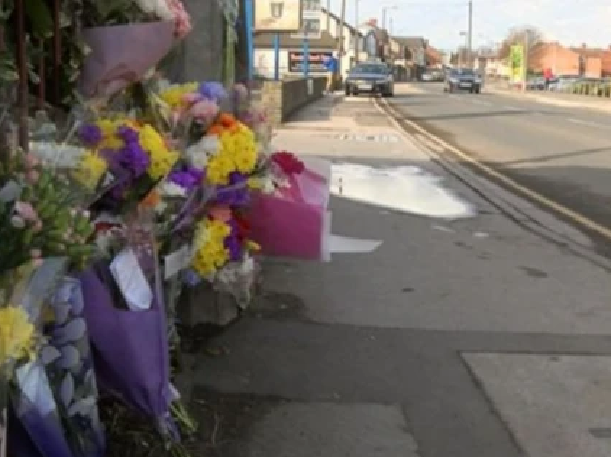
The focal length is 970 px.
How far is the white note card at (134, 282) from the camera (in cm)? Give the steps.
Endpoints: (118, 252), (146, 310)
Actual size ≈ 21.8 cm
Size in the image = sqrt((146 - 118)^2 + (310 - 252)^2) = 64 px
Depth = focal length * actual size / size in the image = 970 * 21.8 / 64 = 330.4 cm
